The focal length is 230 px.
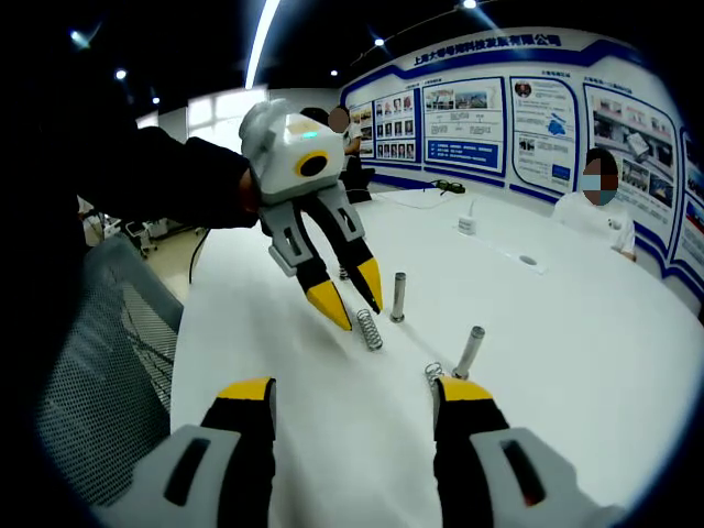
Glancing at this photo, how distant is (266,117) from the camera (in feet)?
0.431

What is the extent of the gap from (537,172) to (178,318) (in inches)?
94.29

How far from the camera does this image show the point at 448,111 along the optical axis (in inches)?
80.15

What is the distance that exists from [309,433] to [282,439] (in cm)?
2.2

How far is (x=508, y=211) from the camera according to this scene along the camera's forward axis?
2.362 feet

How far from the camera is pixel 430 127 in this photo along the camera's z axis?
7.798 ft

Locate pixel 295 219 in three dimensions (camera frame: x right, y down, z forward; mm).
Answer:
(-52, -45, 192)

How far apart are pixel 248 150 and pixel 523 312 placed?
1.154 ft

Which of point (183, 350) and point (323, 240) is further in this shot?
point (323, 240)

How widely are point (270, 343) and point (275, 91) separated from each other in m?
5.053

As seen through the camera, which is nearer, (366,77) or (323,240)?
(323,240)

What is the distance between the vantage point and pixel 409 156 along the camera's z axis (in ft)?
9.643

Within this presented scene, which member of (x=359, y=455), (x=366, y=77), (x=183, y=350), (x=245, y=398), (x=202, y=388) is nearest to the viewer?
(x=245, y=398)

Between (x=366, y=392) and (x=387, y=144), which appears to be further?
(x=387, y=144)

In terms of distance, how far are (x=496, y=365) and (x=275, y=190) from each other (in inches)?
10.09

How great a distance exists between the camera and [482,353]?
0.662 ft

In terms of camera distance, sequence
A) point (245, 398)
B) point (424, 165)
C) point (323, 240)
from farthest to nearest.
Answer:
point (424, 165), point (323, 240), point (245, 398)

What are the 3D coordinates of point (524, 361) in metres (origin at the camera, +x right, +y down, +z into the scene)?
(0.175, 0.093, 0.182)

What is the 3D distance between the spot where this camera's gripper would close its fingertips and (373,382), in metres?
0.071

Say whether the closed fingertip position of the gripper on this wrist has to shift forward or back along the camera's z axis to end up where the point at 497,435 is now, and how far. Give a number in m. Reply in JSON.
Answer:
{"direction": "back", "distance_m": 0.078}

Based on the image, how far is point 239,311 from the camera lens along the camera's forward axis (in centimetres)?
27.6

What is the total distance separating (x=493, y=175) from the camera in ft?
6.228

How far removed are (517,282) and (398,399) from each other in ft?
0.920

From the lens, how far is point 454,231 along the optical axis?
1.676ft

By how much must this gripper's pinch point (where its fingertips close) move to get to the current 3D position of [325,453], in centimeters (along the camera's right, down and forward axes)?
(-2.6, 6.9, 0.3)

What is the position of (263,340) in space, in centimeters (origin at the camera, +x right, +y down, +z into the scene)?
(-10.1, 7.5, 23.3)

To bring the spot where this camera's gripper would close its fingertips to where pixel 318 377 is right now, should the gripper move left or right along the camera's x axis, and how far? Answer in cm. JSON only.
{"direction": "left", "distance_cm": 3.8}
